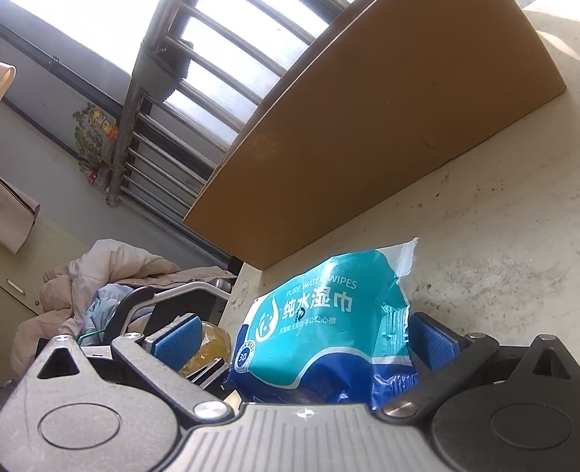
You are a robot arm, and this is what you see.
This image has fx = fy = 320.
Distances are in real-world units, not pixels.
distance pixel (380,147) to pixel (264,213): 12.5 centimetres.
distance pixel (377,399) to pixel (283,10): 72.7 centimetres.
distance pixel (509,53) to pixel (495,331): 14.0 centimetres.
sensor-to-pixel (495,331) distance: 10.7 centimetres.
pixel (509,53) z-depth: 12.1 centimetres.
